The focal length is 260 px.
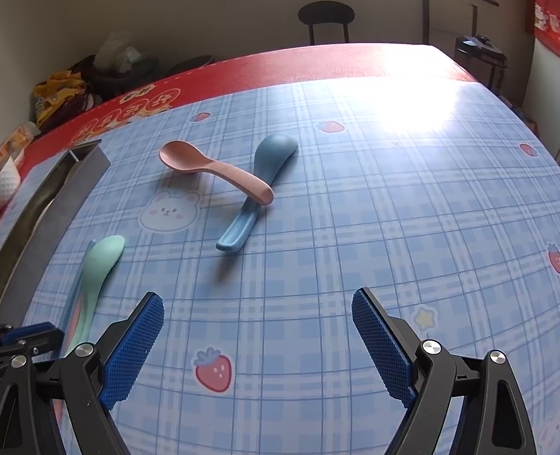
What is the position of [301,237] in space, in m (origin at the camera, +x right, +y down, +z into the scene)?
(0.016, 0.007, 0.190)

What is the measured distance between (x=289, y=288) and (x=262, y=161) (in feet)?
0.381

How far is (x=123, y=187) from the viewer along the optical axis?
0.870ft

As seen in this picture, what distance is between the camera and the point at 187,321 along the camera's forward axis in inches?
6.42

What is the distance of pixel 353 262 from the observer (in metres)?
0.172

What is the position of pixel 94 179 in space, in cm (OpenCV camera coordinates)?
(-24.3, -6.4, 27.8)

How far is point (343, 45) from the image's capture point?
0.443m

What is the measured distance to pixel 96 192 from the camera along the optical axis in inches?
10.75

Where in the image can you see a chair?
[325, 19]

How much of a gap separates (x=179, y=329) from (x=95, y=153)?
26.4 centimetres

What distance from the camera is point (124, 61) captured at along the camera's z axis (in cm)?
79.8

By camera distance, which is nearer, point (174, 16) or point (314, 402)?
point (314, 402)

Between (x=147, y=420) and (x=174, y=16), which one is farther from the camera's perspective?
(x=174, y=16)

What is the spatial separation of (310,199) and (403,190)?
0.080 m

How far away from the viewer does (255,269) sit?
18.0cm

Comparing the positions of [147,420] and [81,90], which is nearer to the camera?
[147,420]

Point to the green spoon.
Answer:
[101,267]

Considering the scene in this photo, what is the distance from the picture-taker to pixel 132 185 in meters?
0.264
